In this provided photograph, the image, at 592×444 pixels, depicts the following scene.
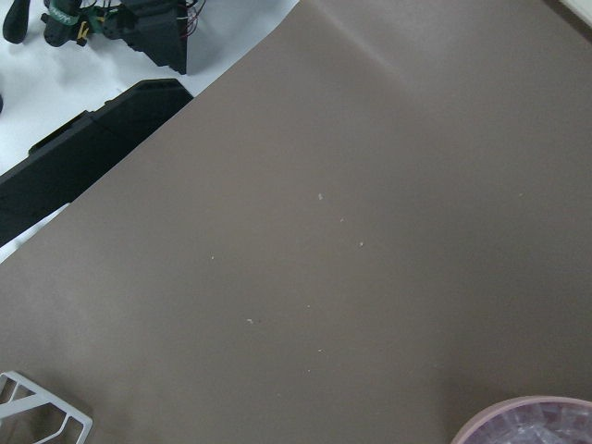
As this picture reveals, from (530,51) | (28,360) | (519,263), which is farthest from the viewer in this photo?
(28,360)

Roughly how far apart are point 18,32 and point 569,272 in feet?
2.84

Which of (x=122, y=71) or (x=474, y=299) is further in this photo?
(x=122, y=71)

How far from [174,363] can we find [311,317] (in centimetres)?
16.8

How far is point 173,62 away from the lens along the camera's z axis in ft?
2.07

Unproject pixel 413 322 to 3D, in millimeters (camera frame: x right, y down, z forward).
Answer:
(124, 104, 457)

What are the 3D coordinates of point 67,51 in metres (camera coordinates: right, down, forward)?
(-0.378, -0.285, 0.706)

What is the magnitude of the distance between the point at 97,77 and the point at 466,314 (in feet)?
2.11

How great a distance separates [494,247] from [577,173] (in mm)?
116

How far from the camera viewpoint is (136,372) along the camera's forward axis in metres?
0.50

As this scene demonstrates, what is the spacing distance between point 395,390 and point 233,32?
549mm

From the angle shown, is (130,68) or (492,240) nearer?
(492,240)

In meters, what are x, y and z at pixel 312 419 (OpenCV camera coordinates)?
(0.017, 0.209, 0.461)

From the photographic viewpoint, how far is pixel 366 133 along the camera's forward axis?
49.5 centimetres

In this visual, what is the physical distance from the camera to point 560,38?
474 mm

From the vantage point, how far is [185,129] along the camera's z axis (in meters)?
0.54

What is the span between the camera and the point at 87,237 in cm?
53.9

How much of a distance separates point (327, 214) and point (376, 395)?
201 mm

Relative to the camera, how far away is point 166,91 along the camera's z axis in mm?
528

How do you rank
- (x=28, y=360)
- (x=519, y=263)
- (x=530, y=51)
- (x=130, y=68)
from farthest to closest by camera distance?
1. (x=130, y=68)
2. (x=28, y=360)
3. (x=530, y=51)
4. (x=519, y=263)

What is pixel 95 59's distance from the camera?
694 millimetres

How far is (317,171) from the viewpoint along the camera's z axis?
499 mm
